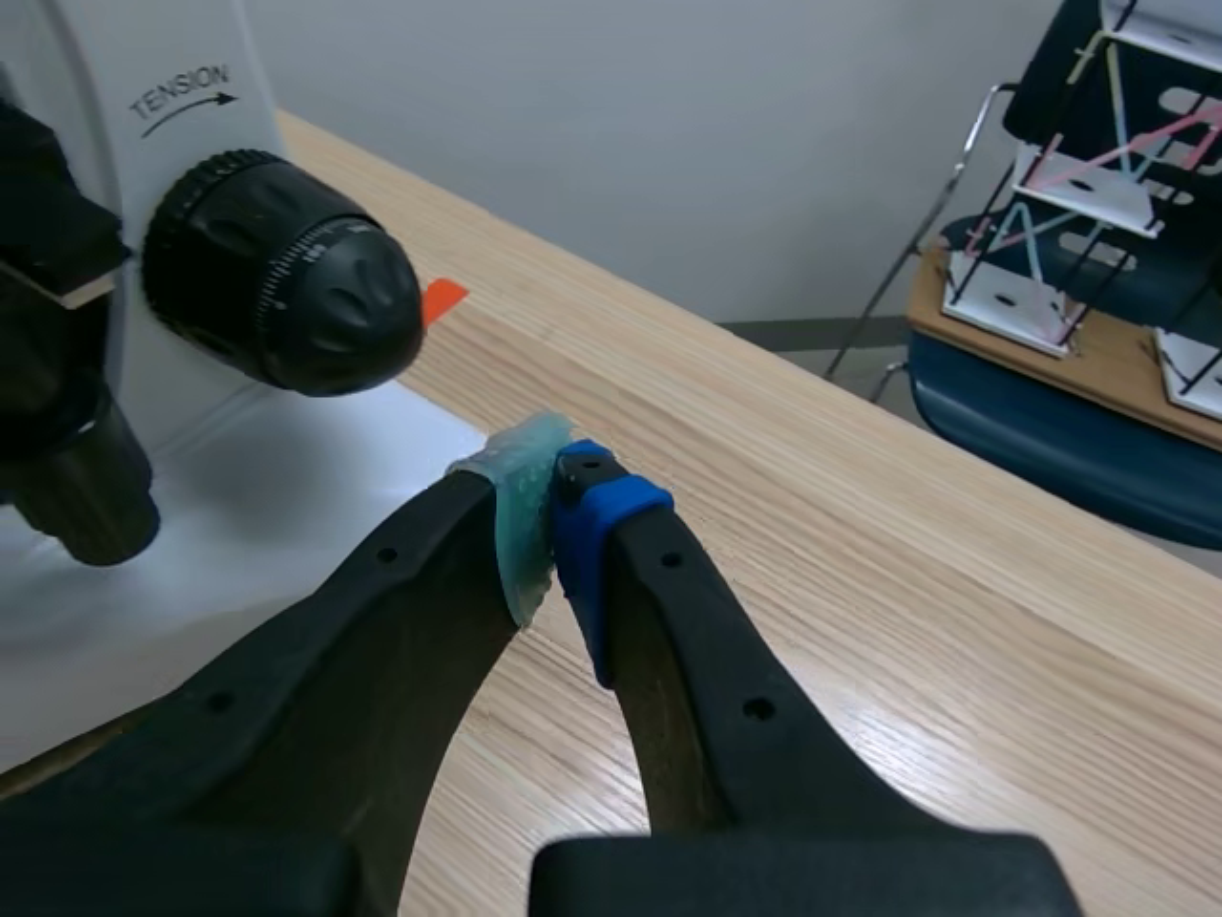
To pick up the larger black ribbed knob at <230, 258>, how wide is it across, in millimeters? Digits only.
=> 68
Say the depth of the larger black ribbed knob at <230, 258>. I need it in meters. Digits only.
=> 0.173
